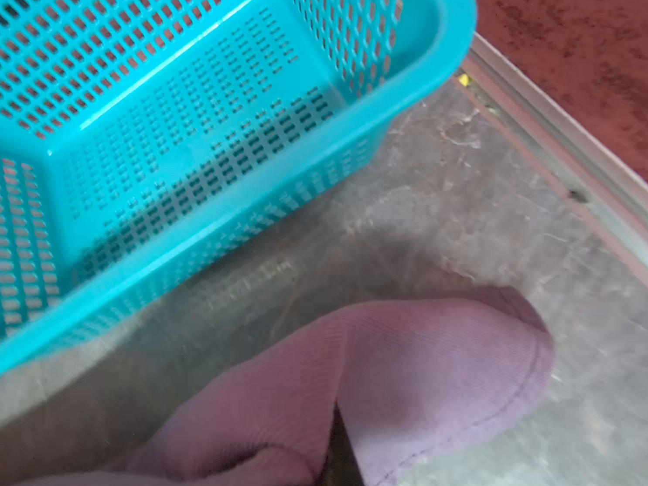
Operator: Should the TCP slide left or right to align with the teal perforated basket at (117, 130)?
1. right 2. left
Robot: 2. left
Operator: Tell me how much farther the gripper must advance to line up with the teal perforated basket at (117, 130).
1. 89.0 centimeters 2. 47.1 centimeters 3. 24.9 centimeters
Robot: 3. 24.9 centimeters
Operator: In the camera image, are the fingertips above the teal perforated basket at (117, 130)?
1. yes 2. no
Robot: 2. no
